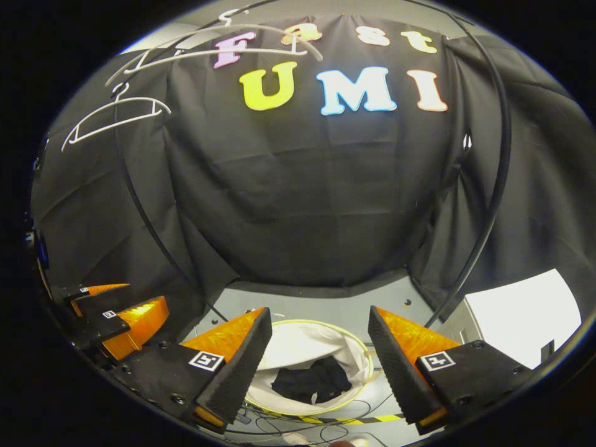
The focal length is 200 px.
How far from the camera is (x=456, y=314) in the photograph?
33.3 centimetres

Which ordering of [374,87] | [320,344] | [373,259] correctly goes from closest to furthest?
[320,344]
[374,87]
[373,259]

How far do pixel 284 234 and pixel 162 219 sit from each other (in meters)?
0.615

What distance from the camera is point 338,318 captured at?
0.844m

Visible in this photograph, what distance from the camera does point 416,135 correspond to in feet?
2.169

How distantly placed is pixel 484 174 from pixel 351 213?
648 millimetres

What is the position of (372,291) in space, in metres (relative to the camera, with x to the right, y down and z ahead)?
(0.395, 0.417, 0.955)

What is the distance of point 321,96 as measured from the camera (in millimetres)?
668

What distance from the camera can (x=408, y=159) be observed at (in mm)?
717

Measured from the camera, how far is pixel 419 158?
2.296 ft

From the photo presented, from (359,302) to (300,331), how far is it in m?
0.552

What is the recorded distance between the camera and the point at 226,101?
0.703 meters

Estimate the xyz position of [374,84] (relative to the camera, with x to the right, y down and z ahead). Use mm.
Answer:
(306, -699, 610)

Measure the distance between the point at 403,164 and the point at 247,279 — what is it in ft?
3.584

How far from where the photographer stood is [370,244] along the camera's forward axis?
2.998 feet

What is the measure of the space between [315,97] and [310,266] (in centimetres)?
91.4

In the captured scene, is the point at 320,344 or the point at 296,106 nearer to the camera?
the point at 320,344

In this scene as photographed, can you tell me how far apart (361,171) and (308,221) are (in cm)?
34.5

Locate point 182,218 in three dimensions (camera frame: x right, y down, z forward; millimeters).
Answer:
(-613, -31, 918)

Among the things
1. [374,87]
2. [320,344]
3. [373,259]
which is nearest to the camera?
[320,344]

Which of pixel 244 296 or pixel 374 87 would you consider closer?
pixel 374 87

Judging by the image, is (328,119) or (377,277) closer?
(328,119)

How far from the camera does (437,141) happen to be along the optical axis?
2.135 ft
